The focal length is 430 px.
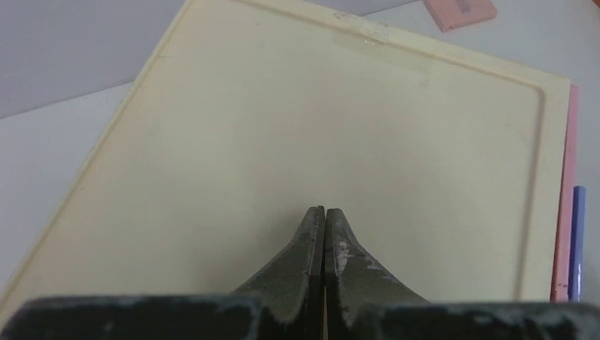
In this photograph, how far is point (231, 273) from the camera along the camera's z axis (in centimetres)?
14.0

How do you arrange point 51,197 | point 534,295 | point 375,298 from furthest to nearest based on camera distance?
point 51,197
point 534,295
point 375,298

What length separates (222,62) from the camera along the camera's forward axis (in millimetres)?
174

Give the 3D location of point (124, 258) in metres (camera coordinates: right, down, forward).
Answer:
(-0.056, 0.029, 0.143)

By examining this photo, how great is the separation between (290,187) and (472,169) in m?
0.067

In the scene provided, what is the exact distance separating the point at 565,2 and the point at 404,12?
20.5 centimetres

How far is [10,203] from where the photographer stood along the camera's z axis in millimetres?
389

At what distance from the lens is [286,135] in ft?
0.525

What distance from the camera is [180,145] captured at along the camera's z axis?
159 millimetres

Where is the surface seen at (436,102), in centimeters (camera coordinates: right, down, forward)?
(5.4, -2.7, 16.3)

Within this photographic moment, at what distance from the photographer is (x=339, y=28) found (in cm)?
18.0

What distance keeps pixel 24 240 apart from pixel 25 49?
161 mm

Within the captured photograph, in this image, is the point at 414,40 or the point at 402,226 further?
the point at 414,40

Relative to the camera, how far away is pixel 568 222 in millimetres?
146

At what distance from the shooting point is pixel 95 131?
41.8 centimetres

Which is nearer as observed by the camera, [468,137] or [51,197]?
[468,137]

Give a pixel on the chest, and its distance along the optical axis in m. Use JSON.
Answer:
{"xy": [301, 103], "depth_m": 0.165}

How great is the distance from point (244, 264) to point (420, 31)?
41.3cm
